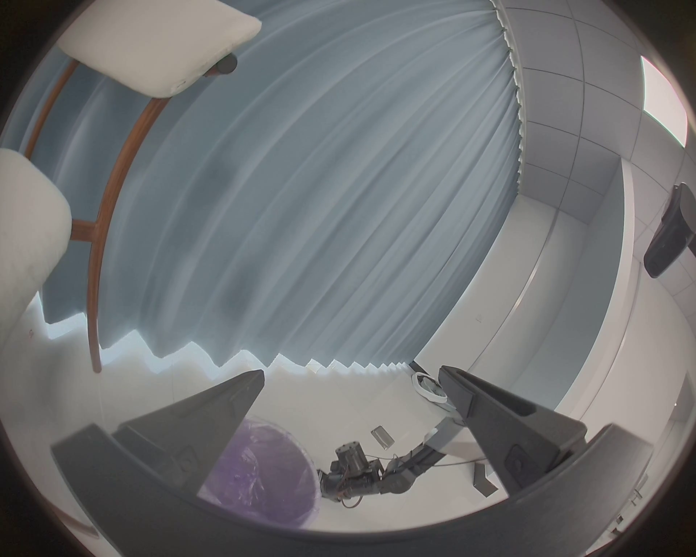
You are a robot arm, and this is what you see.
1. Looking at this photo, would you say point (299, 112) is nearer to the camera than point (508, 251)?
Yes
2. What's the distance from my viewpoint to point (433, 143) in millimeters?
611mm
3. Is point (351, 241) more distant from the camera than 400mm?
Yes
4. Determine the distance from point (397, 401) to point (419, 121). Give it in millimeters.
1554mm
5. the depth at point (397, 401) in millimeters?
1122mm
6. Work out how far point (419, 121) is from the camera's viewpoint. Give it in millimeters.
563mm
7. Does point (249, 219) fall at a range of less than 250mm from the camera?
No
